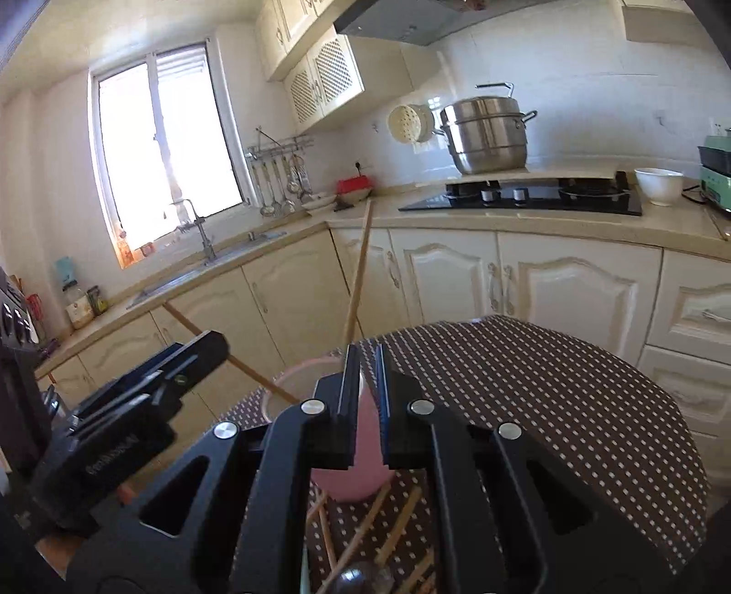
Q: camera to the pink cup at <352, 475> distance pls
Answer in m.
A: 0.18
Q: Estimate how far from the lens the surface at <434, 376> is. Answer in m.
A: 0.32
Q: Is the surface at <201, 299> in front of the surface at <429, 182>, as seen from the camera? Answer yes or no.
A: yes
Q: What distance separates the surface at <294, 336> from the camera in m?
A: 1.23
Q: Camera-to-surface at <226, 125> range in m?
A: 1.41
